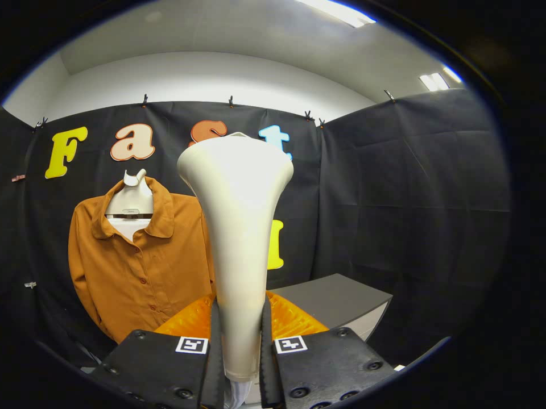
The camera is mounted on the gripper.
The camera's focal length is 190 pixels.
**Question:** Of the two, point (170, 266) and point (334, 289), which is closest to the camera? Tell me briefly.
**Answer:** Weighing point (170, 266) against point (334, 289) for camera distance, the nearer is point (170, 266).

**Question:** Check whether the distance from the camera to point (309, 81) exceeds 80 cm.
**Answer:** yes

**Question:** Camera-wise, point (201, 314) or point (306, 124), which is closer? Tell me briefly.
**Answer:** Of the two, point (201, 314) and point (306, 124), the one nearest the camera is point (201, 314).

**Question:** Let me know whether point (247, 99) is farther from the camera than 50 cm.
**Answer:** yes

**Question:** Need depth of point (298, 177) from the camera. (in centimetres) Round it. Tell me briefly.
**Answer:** The z-distance from the camera to point (298, 177) is 108 cm.

